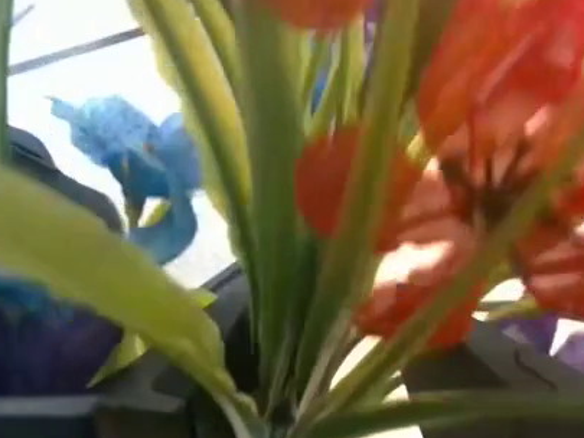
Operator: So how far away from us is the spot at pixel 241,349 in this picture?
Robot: about 3.3 inches
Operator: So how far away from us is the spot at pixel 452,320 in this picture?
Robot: about 3.1 inches
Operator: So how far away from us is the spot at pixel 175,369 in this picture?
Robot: about 2.6 inches
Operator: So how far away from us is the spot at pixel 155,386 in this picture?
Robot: about 2.4 inches
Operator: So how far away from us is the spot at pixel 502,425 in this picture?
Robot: about 2.5 inches
